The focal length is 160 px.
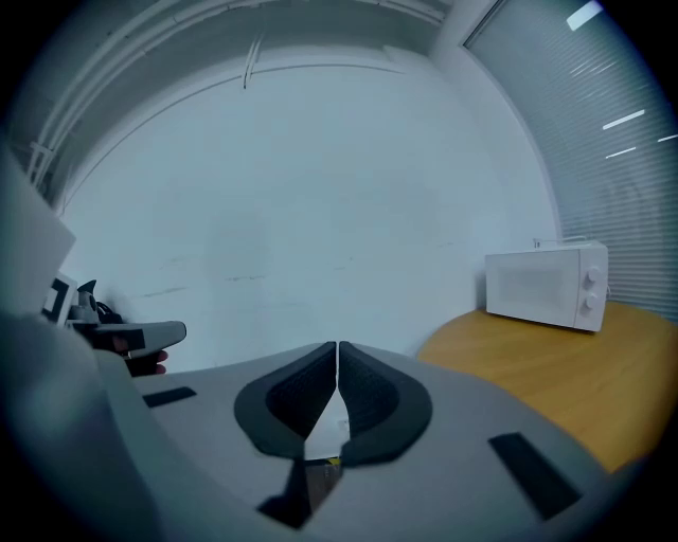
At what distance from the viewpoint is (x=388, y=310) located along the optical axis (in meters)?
0.554

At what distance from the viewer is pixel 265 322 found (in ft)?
1.571

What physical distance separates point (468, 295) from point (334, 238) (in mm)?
647

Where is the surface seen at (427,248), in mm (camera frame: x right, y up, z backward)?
(323, 81, -566)

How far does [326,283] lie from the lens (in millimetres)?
513

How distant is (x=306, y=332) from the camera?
0.509 m

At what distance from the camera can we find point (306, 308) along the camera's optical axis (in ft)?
1.657

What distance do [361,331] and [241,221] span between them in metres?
0.558

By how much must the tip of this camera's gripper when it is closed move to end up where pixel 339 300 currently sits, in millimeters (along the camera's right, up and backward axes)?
(-3, -49, -416)

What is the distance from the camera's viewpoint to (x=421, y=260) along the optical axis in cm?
56.4

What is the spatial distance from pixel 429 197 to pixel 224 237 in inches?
30.20

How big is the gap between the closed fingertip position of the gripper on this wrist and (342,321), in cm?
44.1

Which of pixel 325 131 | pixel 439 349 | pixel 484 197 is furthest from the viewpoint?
pixel 484 197

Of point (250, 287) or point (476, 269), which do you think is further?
point (476, 269)

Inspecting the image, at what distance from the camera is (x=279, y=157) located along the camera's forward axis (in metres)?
0.478

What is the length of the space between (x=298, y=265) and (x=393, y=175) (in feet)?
1.566

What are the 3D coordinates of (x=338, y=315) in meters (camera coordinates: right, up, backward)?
(-0.014, -0.157, -0.526)

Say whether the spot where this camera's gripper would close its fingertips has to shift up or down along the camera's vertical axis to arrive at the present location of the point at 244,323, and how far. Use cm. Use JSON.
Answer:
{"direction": "down", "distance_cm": 12.6}

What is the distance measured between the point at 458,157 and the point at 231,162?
987mm

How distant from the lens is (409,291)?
563 mm

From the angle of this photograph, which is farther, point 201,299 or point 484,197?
point 484,197

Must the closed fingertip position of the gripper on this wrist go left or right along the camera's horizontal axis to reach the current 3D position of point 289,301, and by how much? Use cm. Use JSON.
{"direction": "left", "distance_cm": 16.3}

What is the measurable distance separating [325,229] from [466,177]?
722 millimetres

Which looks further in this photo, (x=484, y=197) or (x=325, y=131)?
(x=484, y=197)

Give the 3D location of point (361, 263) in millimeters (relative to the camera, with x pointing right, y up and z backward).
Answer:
(64, 21, -529)

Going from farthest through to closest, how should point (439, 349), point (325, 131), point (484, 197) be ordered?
point (484, 197)
point (325, 131)
point (439, 349)

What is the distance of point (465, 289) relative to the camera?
60.8 centimetres
